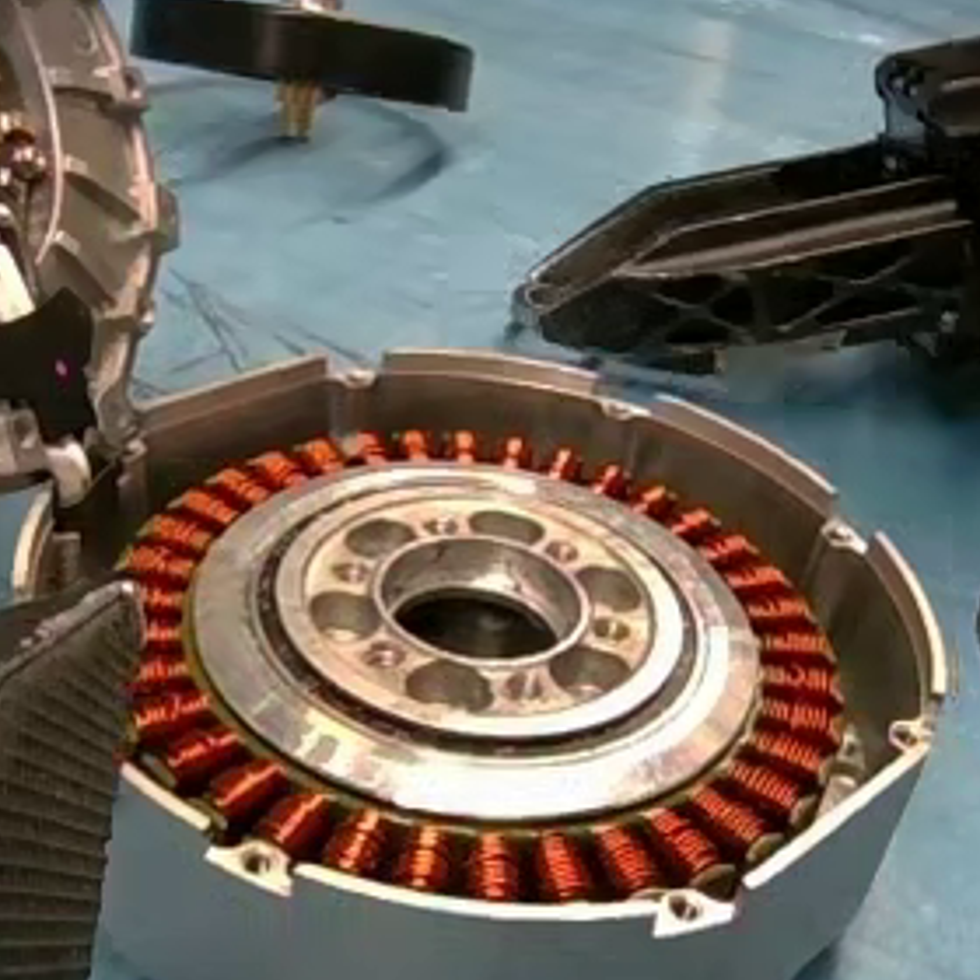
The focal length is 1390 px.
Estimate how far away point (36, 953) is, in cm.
8.3
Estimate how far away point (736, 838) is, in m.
0.126
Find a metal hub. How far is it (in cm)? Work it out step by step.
Position in the image: (512, 691)
Endpoints: (197, 644), (754, 644)
Size in pixels = 754 - 197 = 557 px
True size ≈ 5.9 cm
Distance = focal length · true size / size in pixels = 1390 · 5.9 / 557 = 14.7 cm
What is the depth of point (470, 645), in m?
0.159
